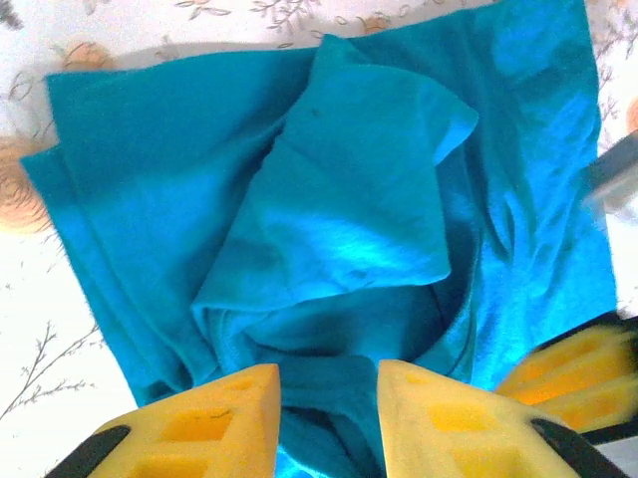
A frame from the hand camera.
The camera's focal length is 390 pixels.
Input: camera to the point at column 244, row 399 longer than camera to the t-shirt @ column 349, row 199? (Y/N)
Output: N.
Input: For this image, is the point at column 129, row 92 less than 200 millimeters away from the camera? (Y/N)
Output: Y.
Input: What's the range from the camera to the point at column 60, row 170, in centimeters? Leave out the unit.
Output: 15.2
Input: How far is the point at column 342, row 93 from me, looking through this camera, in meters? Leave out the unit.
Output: 0.157
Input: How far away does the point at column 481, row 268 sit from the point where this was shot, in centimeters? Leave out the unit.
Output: 21.1
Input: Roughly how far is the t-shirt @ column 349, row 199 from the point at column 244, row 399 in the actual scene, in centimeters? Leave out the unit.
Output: 9.3
